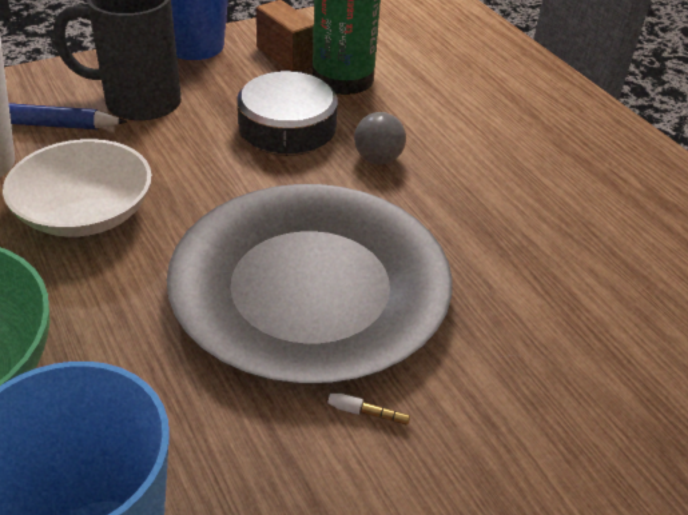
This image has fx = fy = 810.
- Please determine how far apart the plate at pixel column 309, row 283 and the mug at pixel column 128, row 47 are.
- 10.2 inches
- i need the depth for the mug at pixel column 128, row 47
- 26.0 inches
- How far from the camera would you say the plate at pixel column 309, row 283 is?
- 22.2 inches
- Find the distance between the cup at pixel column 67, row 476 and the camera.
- 16.3 inches
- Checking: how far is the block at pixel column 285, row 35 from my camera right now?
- 29.9 inches
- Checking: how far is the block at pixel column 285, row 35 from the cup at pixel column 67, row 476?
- 18.9 inches
